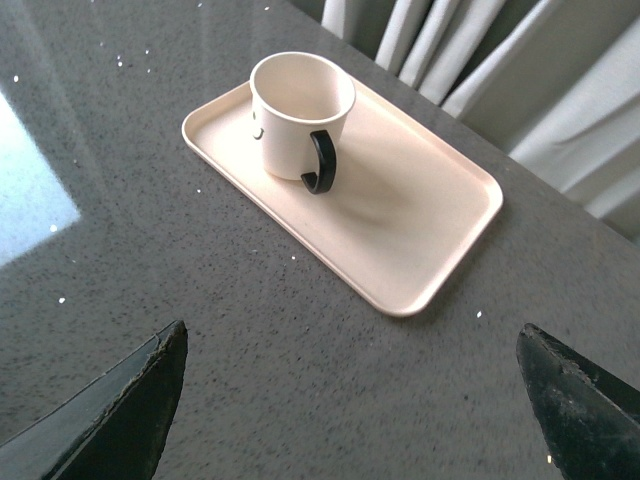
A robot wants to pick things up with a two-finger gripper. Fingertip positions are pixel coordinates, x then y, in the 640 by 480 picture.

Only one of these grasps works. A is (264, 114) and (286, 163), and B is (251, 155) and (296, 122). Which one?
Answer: B

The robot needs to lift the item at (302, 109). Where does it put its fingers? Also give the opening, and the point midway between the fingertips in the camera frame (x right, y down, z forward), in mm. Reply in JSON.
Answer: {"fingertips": [[242, 106], [348, 134]], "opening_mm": 90, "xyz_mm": [-20, -103, 330]}

